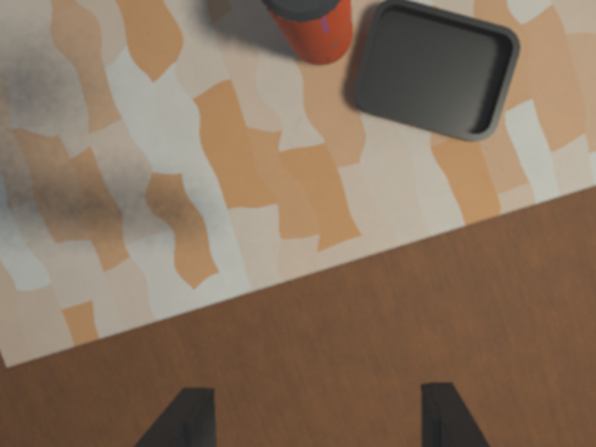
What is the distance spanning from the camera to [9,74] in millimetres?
411

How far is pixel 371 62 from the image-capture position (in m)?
0.365

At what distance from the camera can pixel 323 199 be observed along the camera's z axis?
39.1 centimetres

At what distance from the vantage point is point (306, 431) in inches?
48.57

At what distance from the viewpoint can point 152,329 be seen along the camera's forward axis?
1.245 meters

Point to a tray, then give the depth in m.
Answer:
(435, 70), 0.359 m

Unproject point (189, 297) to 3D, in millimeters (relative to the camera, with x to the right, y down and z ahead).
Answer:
(-94, 65, 421)

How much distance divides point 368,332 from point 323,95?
2.943ft

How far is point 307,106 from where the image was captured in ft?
1.249

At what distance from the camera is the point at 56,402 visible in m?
1.313

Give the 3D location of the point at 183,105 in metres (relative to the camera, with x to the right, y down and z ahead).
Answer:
(-0.095, -0.101, 0.395)

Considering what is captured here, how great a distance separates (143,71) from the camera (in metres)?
0.395

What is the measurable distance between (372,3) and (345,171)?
5.51 inches
